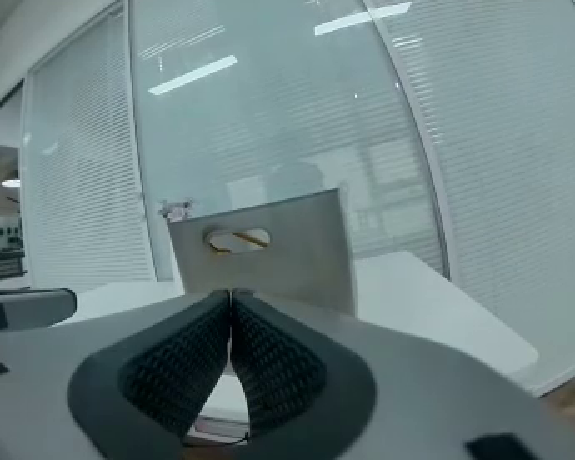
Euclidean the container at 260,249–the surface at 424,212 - 71.0 centimeters
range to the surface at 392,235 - 83.6 centimeters
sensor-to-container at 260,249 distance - 29.1 centimeters
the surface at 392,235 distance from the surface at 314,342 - 82.4 centimeters
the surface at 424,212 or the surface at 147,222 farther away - the surface at 147,222
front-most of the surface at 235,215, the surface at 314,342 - the surface at 314,342
